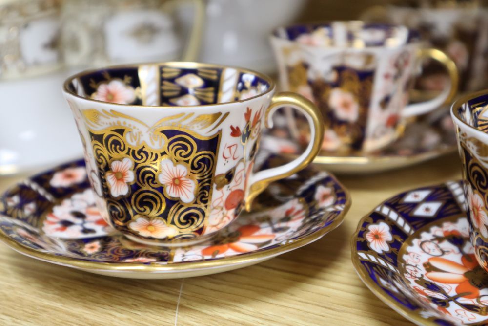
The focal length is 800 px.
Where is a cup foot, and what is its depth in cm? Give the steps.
Position in the image: (170, 243)
Edge pixels: (126, 237), (213, 235)
Apparent size = √((213 − 126)² + (237 − 235)²) = 87 px
Actual size ≈ 3.4 cm
Depth = focal length × actual size ÷ apparent size = 800 × 3.4 ÷ 87 = 31.3 cm
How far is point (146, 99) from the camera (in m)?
0.353
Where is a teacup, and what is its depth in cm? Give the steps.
Position in the image: (178, 144)
Edge pixels: (85, 148), (321, 140)
Apparent size = √((321 − 85)² + (148 − 140)²) = 236 px
Actual size ≈ 9.1 cm
Depth = focal length × actual size ÷ apparent size = 800 × 9.1 ÷ 236 = 30.8 cm
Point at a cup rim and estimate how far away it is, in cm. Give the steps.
Position in the image: (172, 65)
Edge pixels: (63, 83), (273, 81)
Apparent size = √((273 − 63)² + (83 − 81)²) = 210 px
Actual size ≈ 8.7 cm
Depth = focal length × actual size ÷ apparent size = 800 × 8.7 ÷ 210 = 33.1 cm
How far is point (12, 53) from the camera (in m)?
0.391
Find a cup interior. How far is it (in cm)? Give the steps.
Position in the image: (168, 84)
Edge pixels: (64, 85), (272, 84)
Apparent size = √((272 − 64)² + (85 − 84)²) = 208 px
Actual size ≈ 9.1 cm
Depth = focal length × actual size ÷ apparent size = 800 × 9.1 ÷ 208 = 35.0 cm
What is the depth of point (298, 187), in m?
0.360
